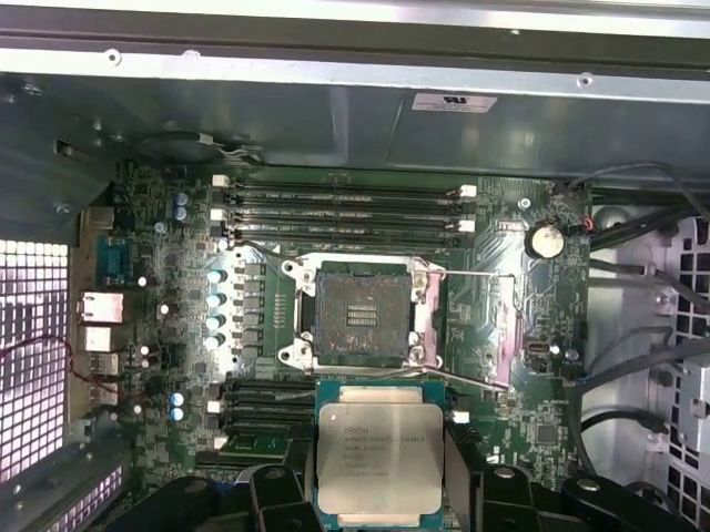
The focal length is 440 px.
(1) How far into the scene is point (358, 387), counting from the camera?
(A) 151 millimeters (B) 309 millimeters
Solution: A
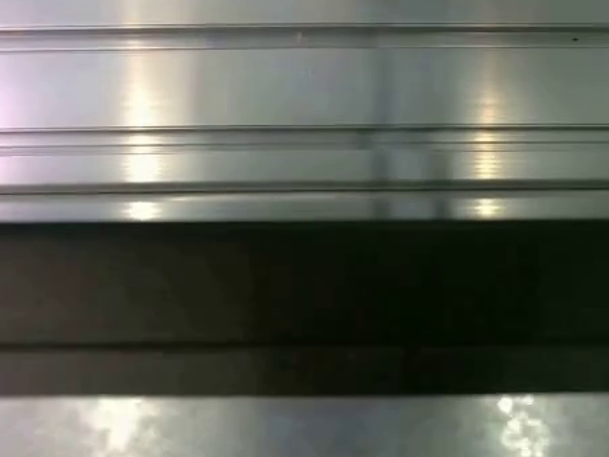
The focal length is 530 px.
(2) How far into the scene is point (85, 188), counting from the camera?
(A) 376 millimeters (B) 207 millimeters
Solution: B
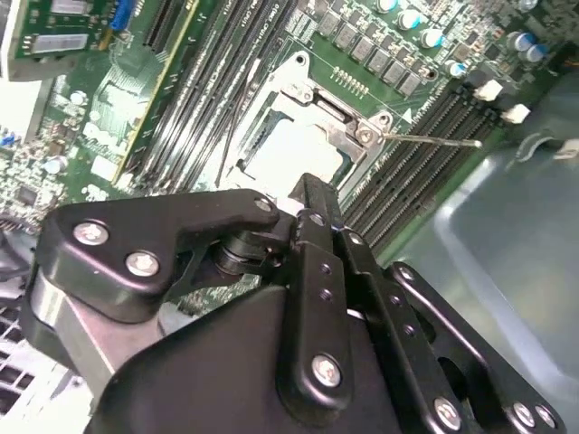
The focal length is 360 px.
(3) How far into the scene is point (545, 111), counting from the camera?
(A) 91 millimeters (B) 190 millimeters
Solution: B
